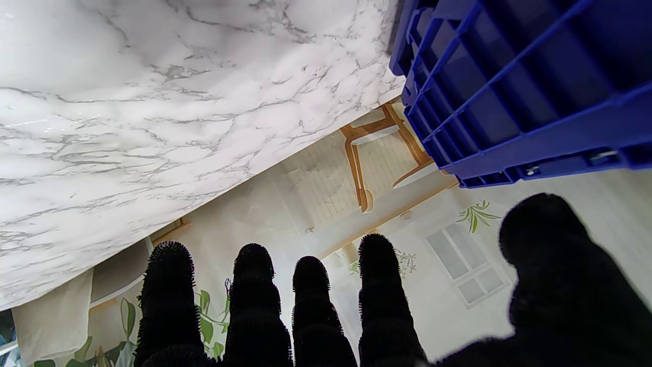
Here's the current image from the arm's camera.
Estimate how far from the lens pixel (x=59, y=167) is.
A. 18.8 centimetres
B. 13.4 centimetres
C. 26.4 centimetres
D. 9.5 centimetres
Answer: A
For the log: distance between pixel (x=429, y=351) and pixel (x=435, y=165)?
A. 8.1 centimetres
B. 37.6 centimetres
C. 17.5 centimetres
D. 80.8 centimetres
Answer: B
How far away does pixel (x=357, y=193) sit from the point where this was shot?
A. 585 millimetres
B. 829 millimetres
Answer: A
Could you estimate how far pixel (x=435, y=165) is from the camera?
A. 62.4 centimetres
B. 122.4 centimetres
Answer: A
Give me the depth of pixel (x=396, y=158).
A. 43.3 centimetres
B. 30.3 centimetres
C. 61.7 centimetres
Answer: C
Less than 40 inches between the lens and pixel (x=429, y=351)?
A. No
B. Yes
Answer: B
